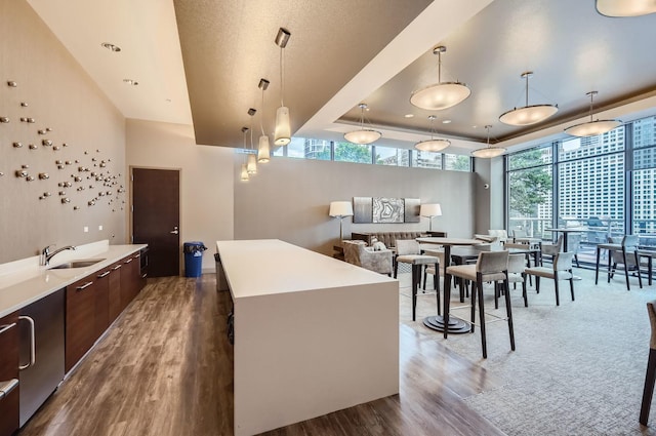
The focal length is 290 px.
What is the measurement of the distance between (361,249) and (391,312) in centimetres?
375

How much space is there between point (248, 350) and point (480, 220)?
31.5 feet

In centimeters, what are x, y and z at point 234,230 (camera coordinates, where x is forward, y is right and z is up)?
(675, -216, -28)

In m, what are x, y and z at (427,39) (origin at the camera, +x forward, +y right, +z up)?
(2.77, 0.94, 1.69)

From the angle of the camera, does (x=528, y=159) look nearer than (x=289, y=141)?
No

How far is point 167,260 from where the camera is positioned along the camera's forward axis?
6.08 metres

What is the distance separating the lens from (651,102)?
16.3 feet

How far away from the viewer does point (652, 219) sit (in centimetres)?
602

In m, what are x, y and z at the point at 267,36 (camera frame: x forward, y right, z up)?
(2.39, -0.50, 1.48)

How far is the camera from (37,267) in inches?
109

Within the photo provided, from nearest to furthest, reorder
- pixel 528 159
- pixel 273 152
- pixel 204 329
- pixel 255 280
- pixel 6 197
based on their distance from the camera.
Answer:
pixel 255 280 < pixel 6 197 < pixel 204 329 < pixel 273 152 < pixel 528 159

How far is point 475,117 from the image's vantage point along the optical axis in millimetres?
6246

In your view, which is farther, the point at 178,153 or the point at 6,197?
the point at 178,153

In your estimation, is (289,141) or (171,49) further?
(171,49)

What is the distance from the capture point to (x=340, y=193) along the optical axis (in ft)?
25.9

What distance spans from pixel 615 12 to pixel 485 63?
79.6 inches

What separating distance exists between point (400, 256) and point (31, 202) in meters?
4.07

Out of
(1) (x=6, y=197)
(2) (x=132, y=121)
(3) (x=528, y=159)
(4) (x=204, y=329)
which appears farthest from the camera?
(3) (x=528, y=159)

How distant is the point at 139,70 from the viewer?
3951 mm

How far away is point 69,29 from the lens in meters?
3.08

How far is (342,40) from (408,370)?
2.79 metres

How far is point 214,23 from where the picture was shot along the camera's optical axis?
2.21 m

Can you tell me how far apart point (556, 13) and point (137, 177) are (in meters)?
6.90
